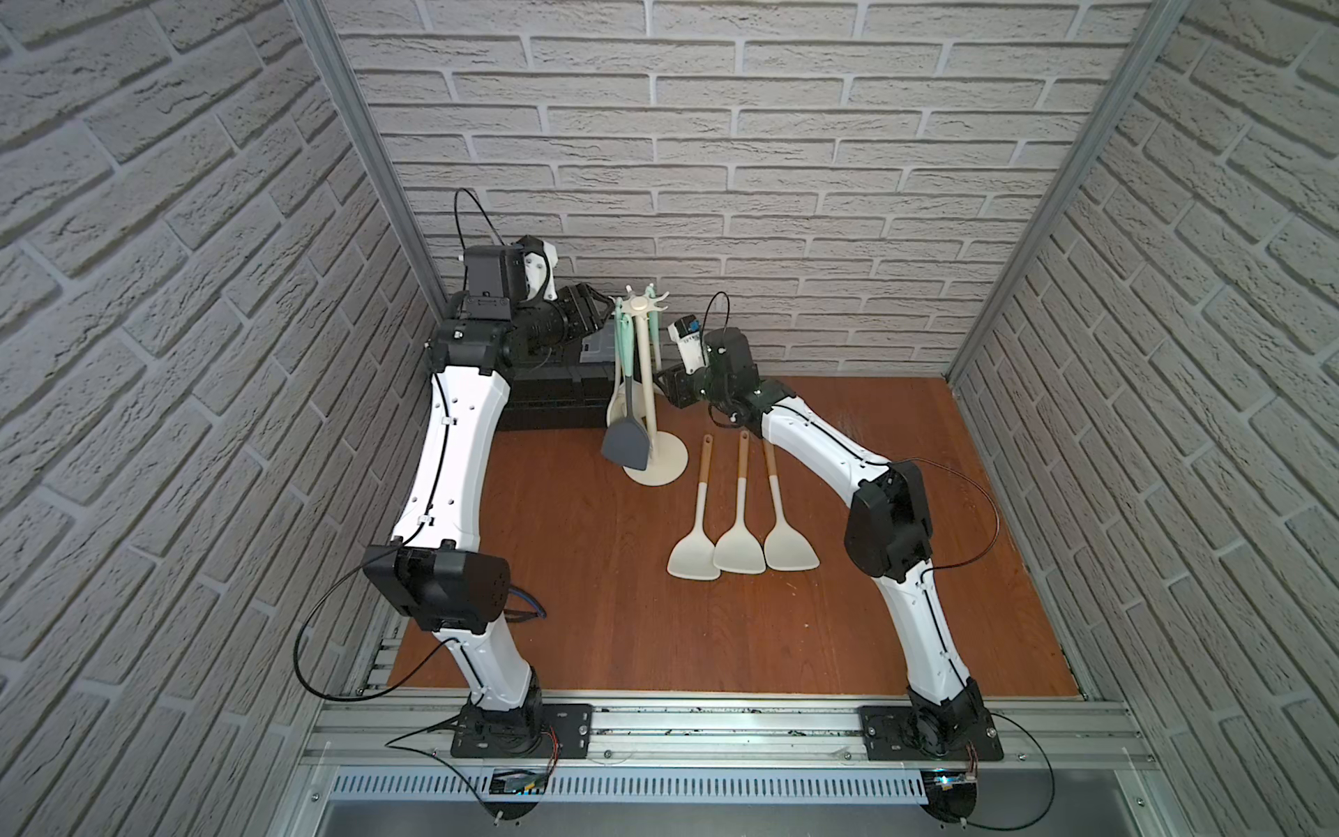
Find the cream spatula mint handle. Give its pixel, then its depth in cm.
(653, 319), 83.0 cm
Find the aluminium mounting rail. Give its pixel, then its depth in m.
(402, 734), 0.624 m
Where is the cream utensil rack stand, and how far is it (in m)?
(668, 460), 1.066 m
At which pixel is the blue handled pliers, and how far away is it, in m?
(512, 615), 0.868 m
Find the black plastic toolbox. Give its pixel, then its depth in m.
(554, 397), 1.026 m
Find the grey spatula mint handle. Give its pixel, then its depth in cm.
(626, 442), 91.6 cm
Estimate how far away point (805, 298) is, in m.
1.108
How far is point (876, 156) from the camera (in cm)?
87.2
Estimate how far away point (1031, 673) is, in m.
0.820
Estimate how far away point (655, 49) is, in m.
0.751
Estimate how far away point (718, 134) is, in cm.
84.7
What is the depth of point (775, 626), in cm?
86.1
